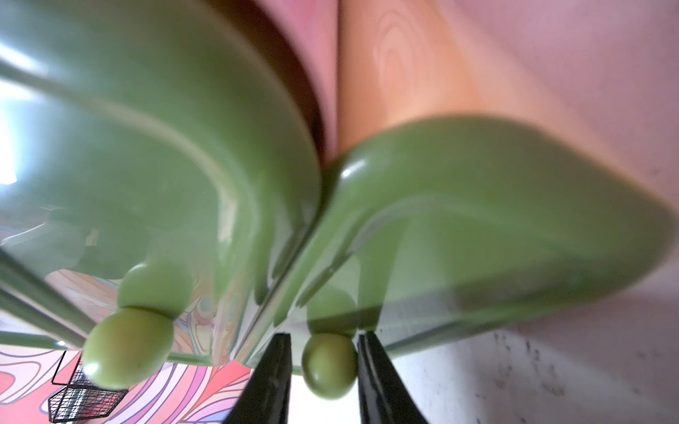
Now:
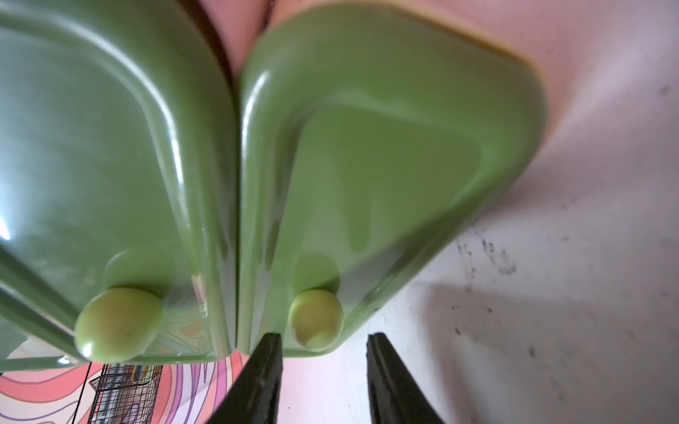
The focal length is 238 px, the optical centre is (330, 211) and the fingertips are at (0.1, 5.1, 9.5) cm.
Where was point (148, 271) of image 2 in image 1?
[166, 298]
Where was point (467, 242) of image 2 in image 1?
[507, 336]
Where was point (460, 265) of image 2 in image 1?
[494, 355]
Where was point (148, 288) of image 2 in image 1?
[162, 312]
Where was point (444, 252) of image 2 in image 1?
[481, 335]
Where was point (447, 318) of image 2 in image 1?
[468, 402]
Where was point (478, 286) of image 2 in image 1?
[512, 387]
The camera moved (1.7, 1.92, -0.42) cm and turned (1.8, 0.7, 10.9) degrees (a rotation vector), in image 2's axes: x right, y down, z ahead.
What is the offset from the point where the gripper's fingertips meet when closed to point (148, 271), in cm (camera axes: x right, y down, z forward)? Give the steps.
In image 1: (166, 298)
Lens distortion: small
Without the rotation = (166, 298) rotated by (-1.8, -0.7, -10.9) degrees = (180, 338)
Shift in y = 338 - 271 = 67 px
Pixels from centre = 338 - 211 = 127 px
Depth = (focal length × move down - pixels from centre × move ahead) / shift = (238 × 1.92 - 127 × (-0.42)) / 67 = (456.96 - (-53.34)) / 67 = 510.3 / 67 = 7.6 cm
Right of the camera = (x - centre x) × depth / focal length = (148 - 330) × 7.6 / 238 = -5.8 cm
Down from the camera = (y - centre y) × depth / focal length = (271 - 211) × 7.6 / 238 = 1.9 cm
From the fingertips = (right, down, depth) - fingertips = (-5.8, 1.9, 7.6) - (0.1, 5.1, 9.5) = (-5.9, -3.2, -1.9) cm
Between the fingers? no
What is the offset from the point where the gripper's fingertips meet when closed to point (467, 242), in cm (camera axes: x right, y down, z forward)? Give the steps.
In image 1: (507, 336)
Lens distortion: small, but non-square pixels can throw off triangulation
Estimated depth ≈ 8.4 cm
Right of the camera = (x - centre x) × depth / focal length = (467 - 330) × 8.4 / 238 = 4.8 cm
Down from the camera = (y - centre y) × depth / focal length = (242 - 211) × 8.4 / 238 = 1.1 cm
From the fingertips = (right, down, depth) - fingertips = (4.8, 1.1, 8.4) - (0.1, 5.1, 9.5) = (4.7, -4.0, -1.1) cm
Between the fingers? no
